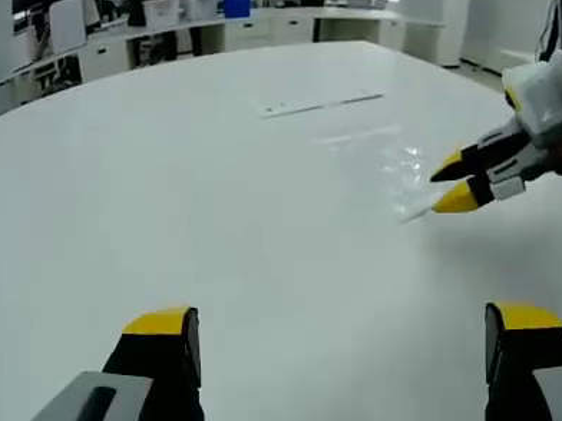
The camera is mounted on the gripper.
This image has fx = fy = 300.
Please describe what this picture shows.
The picture shows a white tabletop viewed from between two black and yellow gripper fingers, with a second robotic gripper at the right near a clear plastic item and a flat white panel, and office-like furniture in the background.
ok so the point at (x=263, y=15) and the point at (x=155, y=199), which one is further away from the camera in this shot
the point at (x=263, y=15)
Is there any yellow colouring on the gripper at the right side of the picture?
Yes, there is.
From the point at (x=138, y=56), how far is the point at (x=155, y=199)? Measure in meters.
approx. 3.50 m
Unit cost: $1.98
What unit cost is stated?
$1.98
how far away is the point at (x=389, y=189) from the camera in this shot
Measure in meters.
approx. 0.37 m
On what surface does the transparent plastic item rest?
The transparent plastic item rests on the white table.
